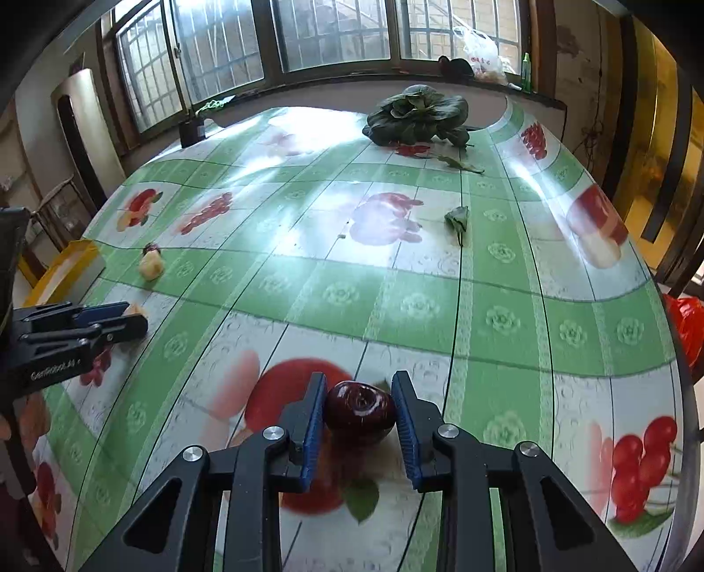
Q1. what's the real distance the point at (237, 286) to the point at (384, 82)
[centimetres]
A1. roughly 118.5 cm

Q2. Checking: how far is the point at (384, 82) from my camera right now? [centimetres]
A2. roughly 84.1 cm

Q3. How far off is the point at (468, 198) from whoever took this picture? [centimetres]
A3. roughly 23.8 cm

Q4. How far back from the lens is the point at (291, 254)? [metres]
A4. roughly 0.202 m

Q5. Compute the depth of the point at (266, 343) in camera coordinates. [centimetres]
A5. roughly 15.3 cm

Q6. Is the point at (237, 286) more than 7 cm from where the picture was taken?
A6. yep

